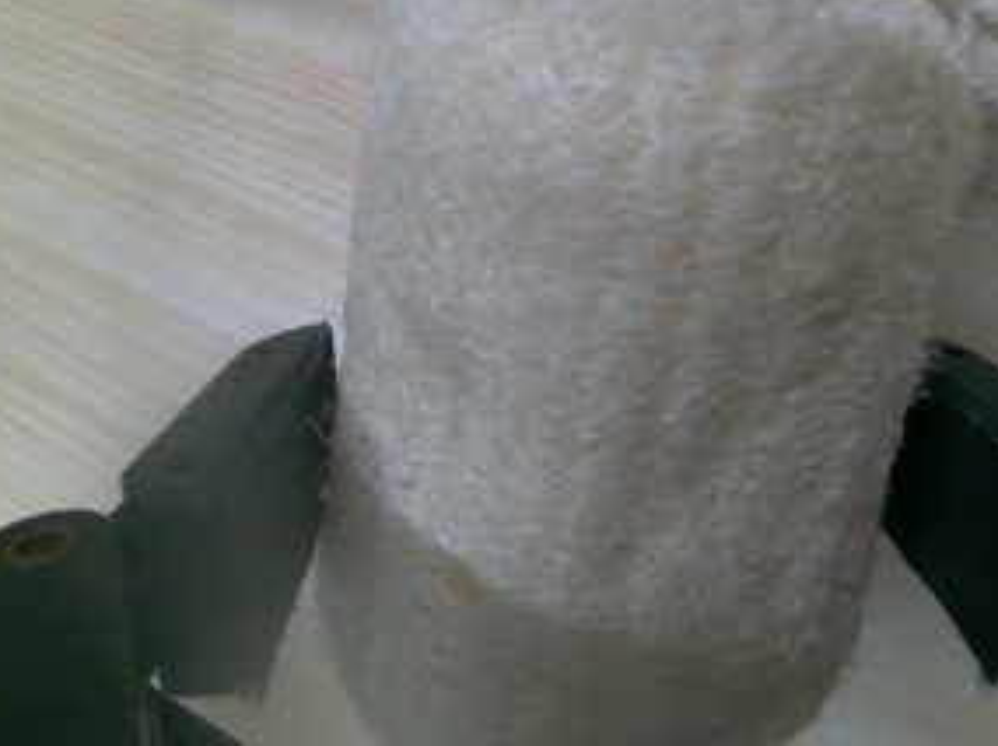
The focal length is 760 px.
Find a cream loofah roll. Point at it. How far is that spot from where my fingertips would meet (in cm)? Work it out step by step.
Where the fingertips would meet: pixel (587, 369), depth ≈ 11.2 cm
Cream loofah roll: pixel (670, 155), depth ≈ 5.7 cm
Forward = object depth - fingertip depth = 5.7 - 11.2 = -5.5 cm
Right of the fingertips ≈ 0.2 cm
Down from the fingertips ≈ -1.9 cm
Distance = √(forward² + right² + down²) = √((-5.5)² + 0.2² + (-1.9)²) = 5.8 cm
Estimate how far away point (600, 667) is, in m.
0.07
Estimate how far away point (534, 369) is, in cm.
6.4
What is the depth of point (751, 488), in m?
0.07
